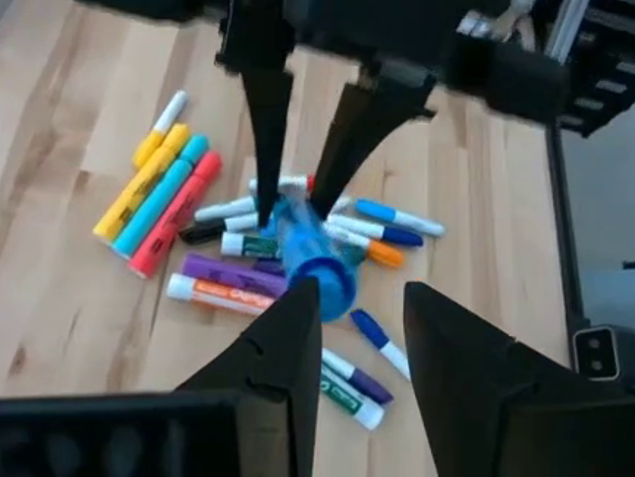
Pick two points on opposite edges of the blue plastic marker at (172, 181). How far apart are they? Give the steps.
Physical size ≈ 11.9 cm
Edges: (120, 252), (205, 138)
Apparent size = √((205 − 120)² + (252 − 138)²) = 142 px
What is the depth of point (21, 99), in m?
0.40
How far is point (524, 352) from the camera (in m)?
0.07
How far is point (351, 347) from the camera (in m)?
0.39
